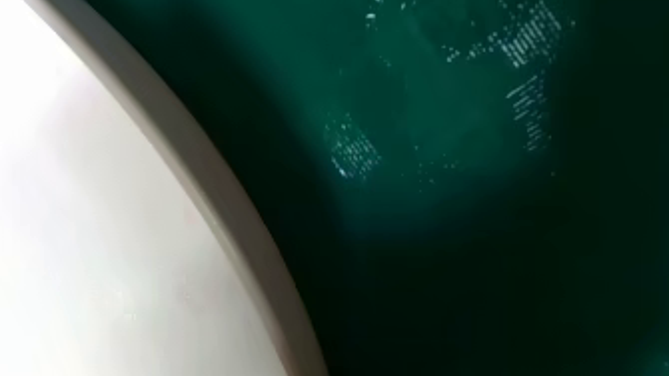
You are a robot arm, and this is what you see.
Relative to the camera, the point at 92,199 sits at a depth of 93 mm.
The point at 54,171 lies at roughly 94 mm from the camera.
The distance between the camera and the point at 208,191 comes out to 84 mm.
Looking through the camera, the point at 500,19 is about 72 mm away.
In this image, the depth of the point at 236,315 is roughly 91 mm.
As the crow flies, the point at 92,199 to the point at 236,315 is 26 mm.
Seen from the camera, the point at 372,291 lies at a depth of 87 mm.
The distance between the camera and the point at 94,17 comes out to 86 mm.
